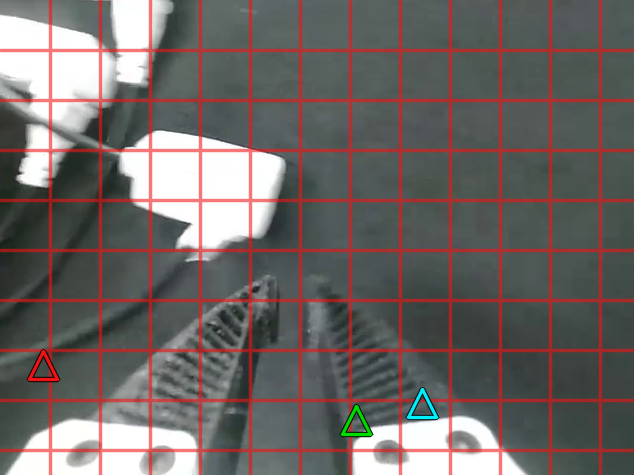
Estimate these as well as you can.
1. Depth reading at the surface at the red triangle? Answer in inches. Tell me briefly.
About 7.2 inches from the camera.
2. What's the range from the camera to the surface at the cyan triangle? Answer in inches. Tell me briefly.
Around 3.4 inches.
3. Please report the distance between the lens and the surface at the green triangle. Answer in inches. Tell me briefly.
I'd estimate 3.3 inches.
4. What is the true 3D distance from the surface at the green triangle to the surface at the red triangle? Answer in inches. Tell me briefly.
6.0 inches
